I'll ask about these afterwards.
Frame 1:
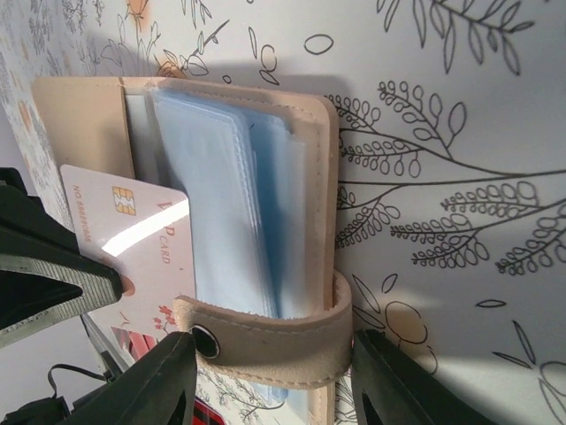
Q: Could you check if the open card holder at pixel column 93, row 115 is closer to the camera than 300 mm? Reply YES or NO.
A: YES
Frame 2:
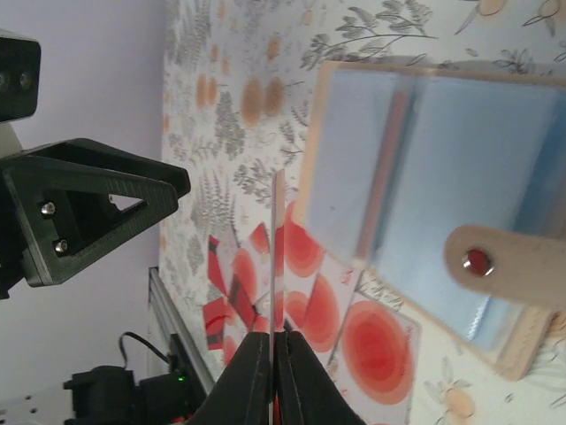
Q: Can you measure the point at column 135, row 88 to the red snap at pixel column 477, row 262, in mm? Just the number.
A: 653
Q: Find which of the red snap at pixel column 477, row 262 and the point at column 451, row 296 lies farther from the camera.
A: point at column 451, row 296
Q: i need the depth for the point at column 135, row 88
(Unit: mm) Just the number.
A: 646
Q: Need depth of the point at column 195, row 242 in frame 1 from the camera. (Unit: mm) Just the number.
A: 133
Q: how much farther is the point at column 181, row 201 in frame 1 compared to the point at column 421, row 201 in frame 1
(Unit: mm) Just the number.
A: 56
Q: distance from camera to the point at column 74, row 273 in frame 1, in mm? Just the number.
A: 156
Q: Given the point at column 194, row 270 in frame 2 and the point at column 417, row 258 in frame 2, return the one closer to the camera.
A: point at column 417, row 258 in frame 2
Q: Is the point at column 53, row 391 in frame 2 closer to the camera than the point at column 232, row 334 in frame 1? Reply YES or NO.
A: NO
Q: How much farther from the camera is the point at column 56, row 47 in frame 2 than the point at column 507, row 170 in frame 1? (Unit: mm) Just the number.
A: 515
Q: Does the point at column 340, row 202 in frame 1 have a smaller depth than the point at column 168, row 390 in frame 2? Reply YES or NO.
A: YES
